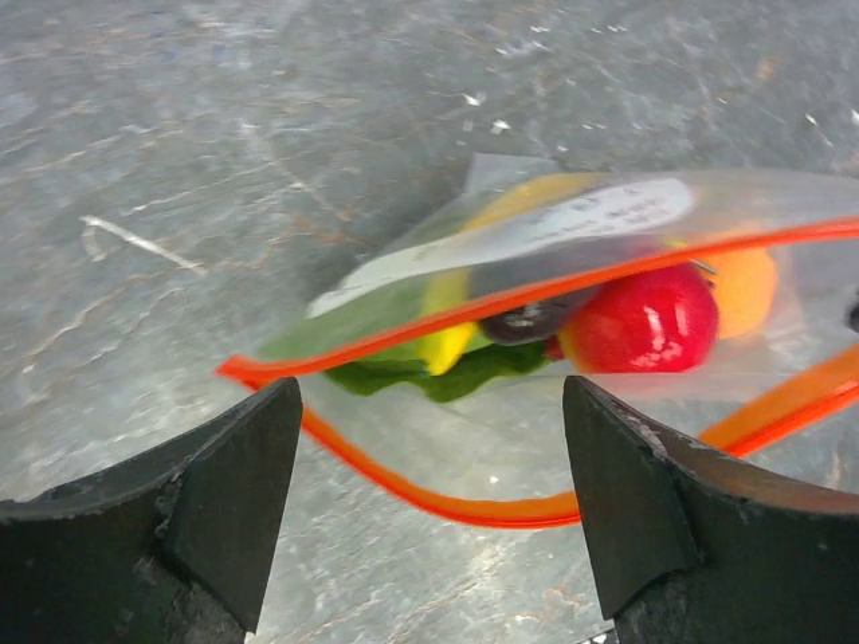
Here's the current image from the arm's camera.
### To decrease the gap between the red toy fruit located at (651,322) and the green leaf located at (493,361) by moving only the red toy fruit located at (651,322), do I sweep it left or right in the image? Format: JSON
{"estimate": "left"}

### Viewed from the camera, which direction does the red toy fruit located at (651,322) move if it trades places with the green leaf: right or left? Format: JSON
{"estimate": "left"}

